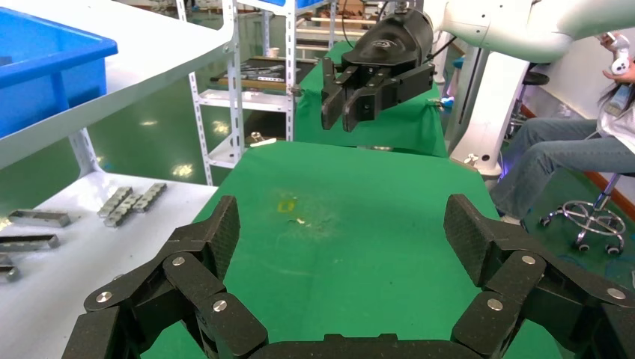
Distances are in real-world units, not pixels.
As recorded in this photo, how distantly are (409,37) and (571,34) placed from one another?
30.6 centimetres

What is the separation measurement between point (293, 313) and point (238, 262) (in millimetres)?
132

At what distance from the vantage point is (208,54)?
1.877 ft

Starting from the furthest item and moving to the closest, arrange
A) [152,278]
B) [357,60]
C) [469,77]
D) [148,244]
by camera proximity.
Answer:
[469,77]
[148,244]
[357,60]
[152,278]

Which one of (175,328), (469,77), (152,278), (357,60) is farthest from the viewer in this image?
(469,77)

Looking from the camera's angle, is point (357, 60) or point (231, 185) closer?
point (357, 60)

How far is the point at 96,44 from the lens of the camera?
1.129 feet

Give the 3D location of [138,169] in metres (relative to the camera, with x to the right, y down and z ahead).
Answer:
(-1.216, -0.096, 2.197)

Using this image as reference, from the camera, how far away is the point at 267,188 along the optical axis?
70.9cm

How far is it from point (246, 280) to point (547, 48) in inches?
22.65

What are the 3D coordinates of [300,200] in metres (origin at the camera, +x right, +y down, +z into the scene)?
(-0.037, 0.036, 0.677)

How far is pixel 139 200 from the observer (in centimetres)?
82.1

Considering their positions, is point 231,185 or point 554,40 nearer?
point 554,40

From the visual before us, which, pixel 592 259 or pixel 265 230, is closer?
pixel 265 230

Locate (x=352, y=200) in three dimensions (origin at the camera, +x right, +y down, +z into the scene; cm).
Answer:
(7.2, 3.5, 69.0)

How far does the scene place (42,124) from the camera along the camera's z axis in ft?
0.979

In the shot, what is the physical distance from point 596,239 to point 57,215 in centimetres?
257.6

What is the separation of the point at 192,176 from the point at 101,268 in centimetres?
158.1

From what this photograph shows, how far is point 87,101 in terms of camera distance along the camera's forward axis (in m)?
0.358

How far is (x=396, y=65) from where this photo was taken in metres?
0.327

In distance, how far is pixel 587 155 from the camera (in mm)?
1429

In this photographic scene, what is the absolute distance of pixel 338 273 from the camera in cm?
52.0

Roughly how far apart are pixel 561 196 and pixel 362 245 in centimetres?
236.6
